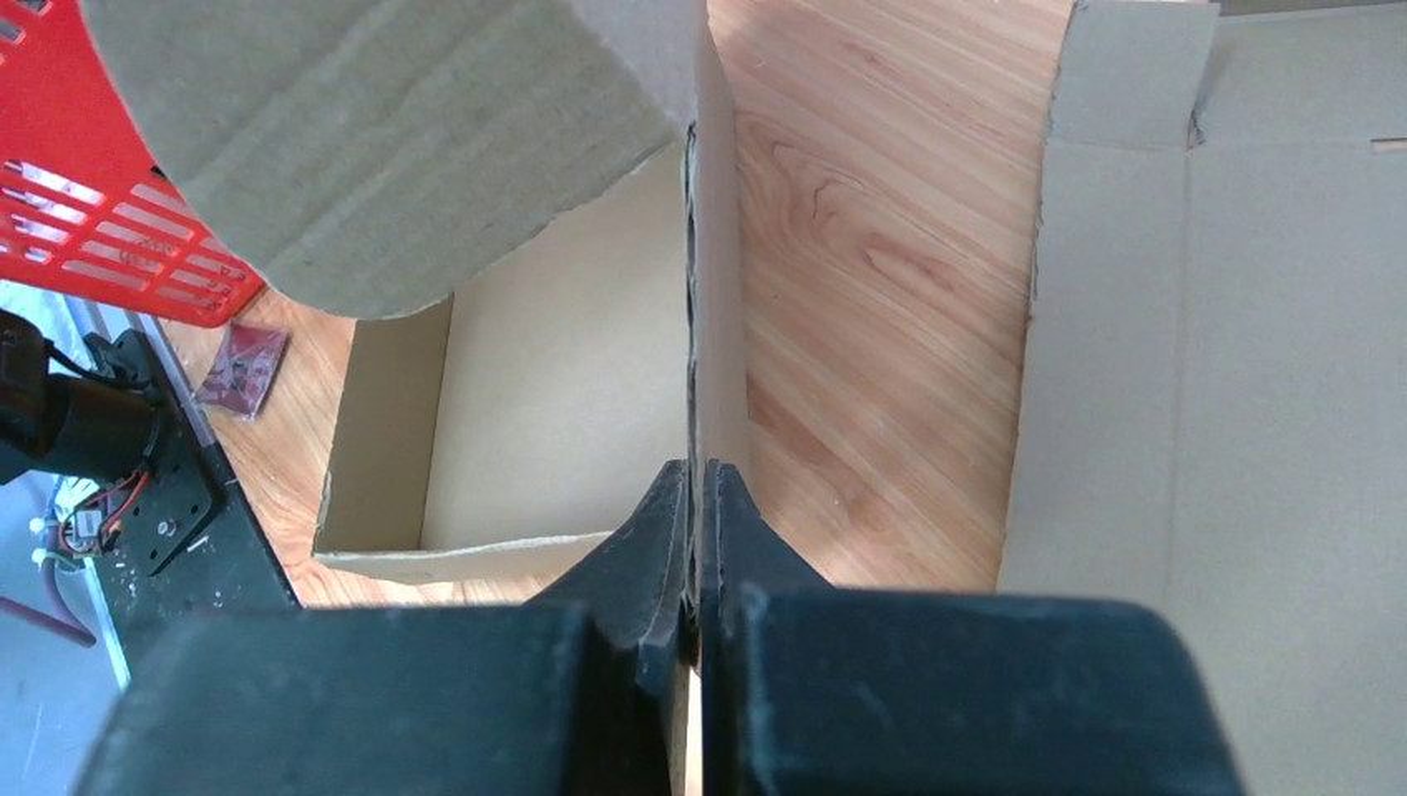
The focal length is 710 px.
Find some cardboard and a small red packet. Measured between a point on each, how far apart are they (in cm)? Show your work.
Cardboard: at (1208, 480), depth ≈ 26.6 cm
Small red packet: at (236, 382), depth ≈ 48.6 cm
Difference across the image ≈ 51.2 cm
Depth difference = 48.6 − 26.6 = 22.0 cm
Straight-line distance = √(difference across the image² + depth difference²) = √(51.2² + 22.0²) = 55.7 cm
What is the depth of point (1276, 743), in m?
0.24
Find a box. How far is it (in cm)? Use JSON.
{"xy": [510, 455], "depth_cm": 36.8}
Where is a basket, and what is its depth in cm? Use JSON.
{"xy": [105, 239], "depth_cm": 41.1}
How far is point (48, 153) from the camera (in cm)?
36.5
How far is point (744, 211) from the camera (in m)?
0.38
